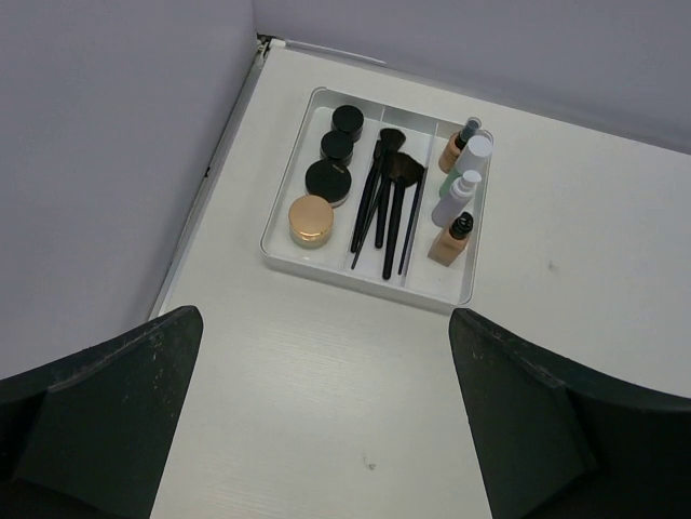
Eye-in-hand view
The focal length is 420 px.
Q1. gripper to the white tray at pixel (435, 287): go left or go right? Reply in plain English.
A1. Going by the photo, right.

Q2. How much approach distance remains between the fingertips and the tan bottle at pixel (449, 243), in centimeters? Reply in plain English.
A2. Still 26 centimetres.

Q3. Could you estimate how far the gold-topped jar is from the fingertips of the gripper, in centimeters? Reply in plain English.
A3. Close to 39 centimetres.

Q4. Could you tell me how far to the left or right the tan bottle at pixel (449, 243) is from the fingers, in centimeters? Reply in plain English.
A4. Estimate: 13 centimetres right.

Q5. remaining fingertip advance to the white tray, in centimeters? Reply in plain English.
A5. Looks like 25 centimetres.

